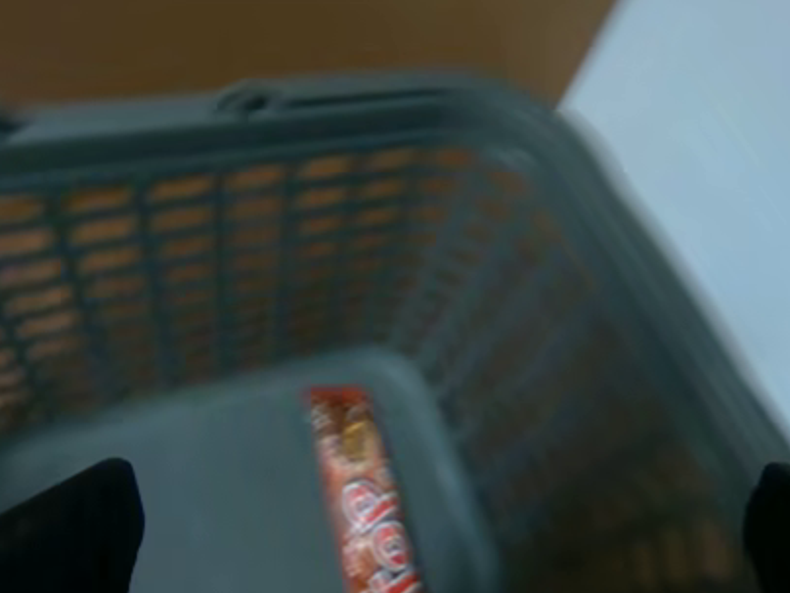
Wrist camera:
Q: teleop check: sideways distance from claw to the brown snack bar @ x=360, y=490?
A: Maybe 57 millimetres left.
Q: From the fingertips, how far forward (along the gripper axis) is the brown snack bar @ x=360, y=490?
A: Estimated 267 millimetres.
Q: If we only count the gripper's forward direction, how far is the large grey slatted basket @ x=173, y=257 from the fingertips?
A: Something like 240 millimetres.
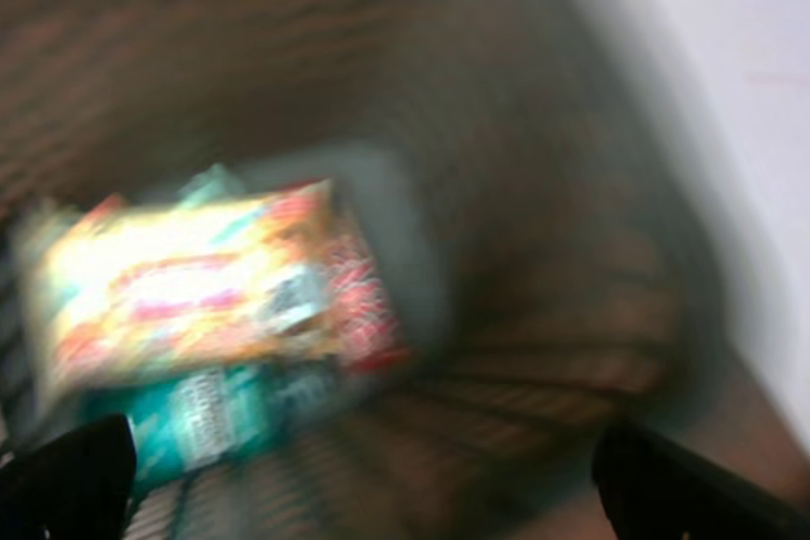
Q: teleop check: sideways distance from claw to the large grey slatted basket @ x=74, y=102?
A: Maybe 163 millimetres left.
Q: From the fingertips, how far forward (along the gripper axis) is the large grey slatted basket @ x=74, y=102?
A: Estimated 217 millimetres.
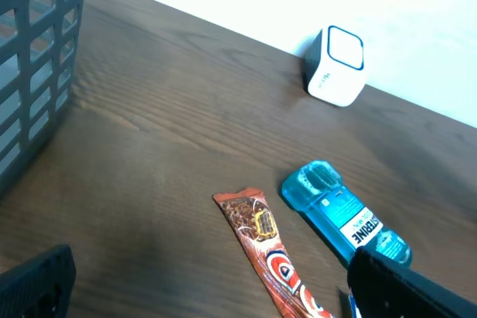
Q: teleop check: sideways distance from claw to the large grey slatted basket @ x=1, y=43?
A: Maybe 92 millimetres left.
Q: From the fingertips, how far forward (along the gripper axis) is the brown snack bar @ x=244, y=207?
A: Estimated 150 millimetres.
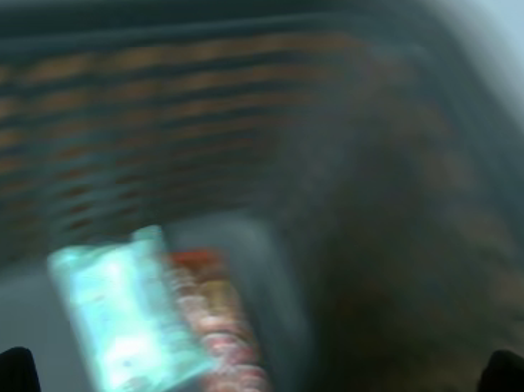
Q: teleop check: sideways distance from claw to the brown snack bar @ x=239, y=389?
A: Maybe 13 millimetres left.
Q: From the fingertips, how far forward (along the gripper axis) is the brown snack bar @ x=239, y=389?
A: Estimated 203 millimetres.
